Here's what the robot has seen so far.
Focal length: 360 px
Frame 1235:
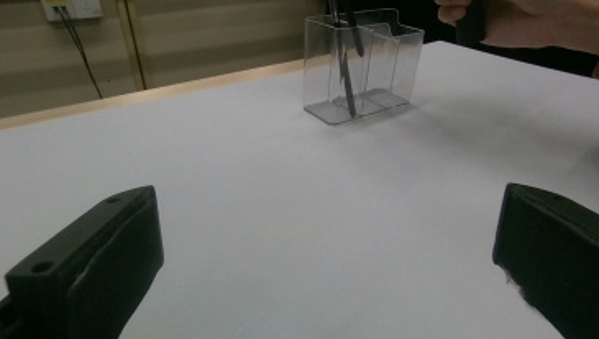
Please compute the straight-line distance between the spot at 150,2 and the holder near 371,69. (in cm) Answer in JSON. {"result_cm": 128.9}
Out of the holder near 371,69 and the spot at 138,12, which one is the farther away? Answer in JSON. {"result": "spot at 138,12"}
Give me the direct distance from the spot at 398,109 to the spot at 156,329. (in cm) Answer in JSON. {"result_cm": 34.8}
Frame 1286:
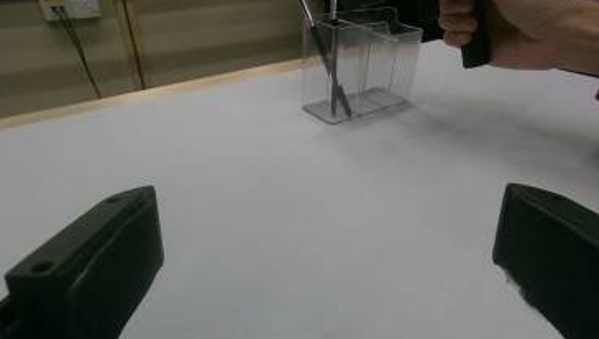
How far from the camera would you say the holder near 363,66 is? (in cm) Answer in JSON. {"result_cm": 36.7}
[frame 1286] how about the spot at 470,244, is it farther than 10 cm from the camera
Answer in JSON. {"result": true}
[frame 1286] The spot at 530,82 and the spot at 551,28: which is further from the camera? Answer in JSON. {"result": "spot at 530,82"}
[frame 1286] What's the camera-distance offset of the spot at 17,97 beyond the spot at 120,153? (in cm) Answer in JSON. {"result_cm": 88.7}
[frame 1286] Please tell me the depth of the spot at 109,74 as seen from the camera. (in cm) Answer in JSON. {"result_cm": 137.9}
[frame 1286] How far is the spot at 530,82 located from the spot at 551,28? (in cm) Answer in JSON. {"result_cm": 22.2}
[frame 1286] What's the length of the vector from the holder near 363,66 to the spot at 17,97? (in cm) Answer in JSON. {"result_cm": 135.7}
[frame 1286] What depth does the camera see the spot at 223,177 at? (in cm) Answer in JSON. {"result_cm": 30.0}
